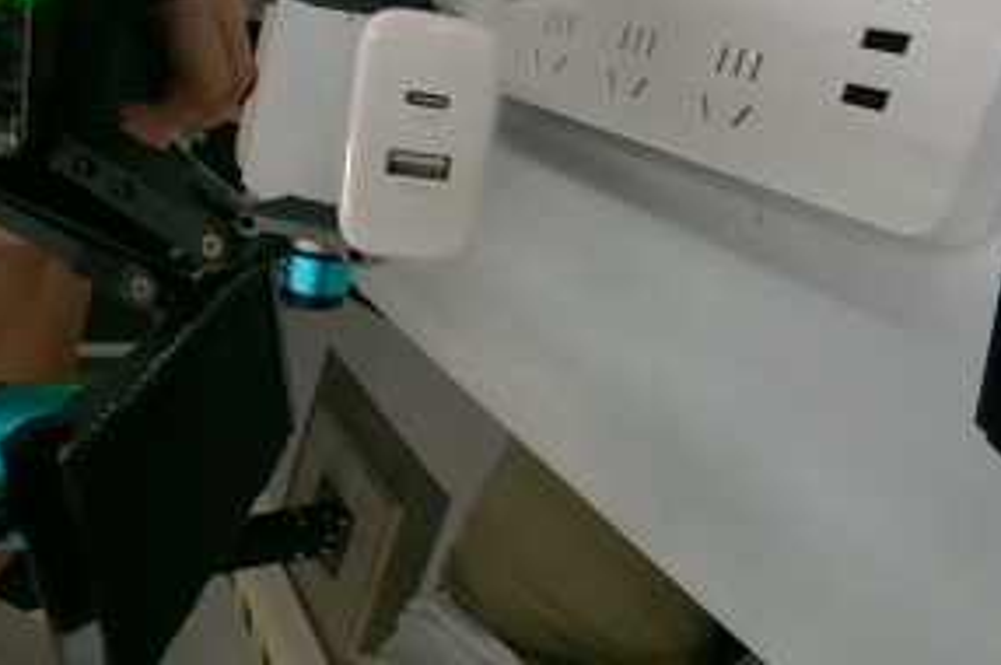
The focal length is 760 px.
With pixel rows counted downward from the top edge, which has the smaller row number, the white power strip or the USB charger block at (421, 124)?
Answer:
the white power strip
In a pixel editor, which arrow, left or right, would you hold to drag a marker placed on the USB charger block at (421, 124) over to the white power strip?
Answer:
right
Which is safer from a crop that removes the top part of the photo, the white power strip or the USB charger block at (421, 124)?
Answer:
the USB charger block
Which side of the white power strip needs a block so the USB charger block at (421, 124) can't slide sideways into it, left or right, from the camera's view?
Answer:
left
